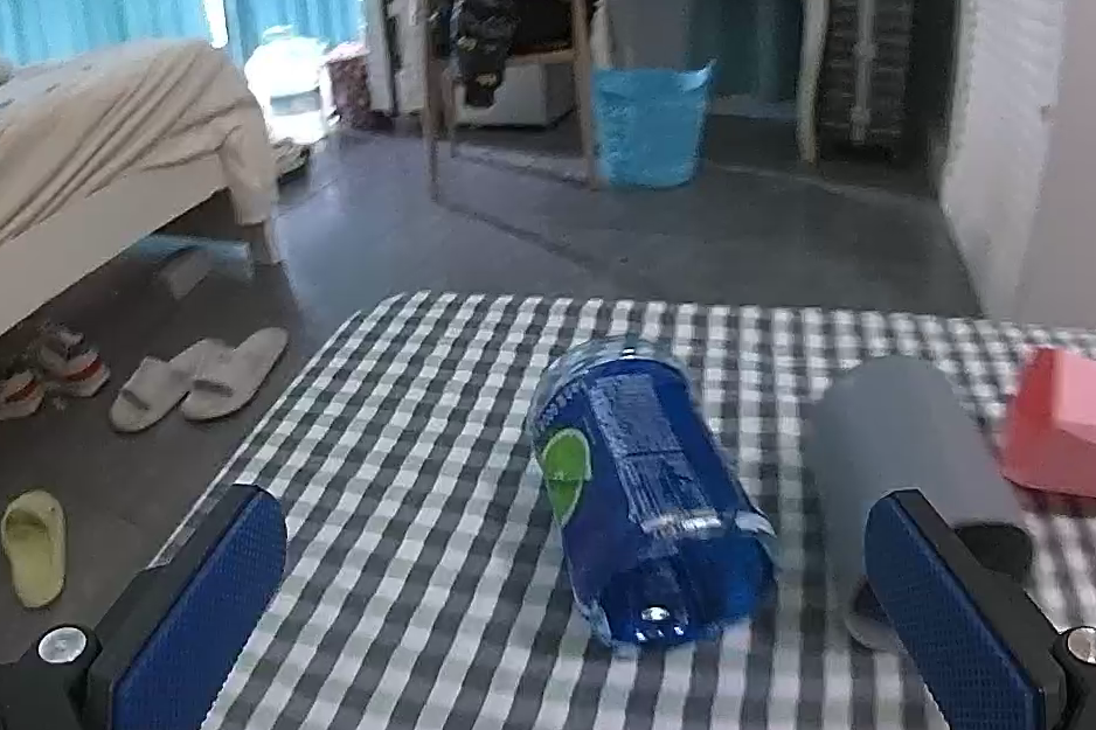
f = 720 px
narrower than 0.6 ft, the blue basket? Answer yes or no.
no
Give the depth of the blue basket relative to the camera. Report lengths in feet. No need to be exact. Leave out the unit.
6
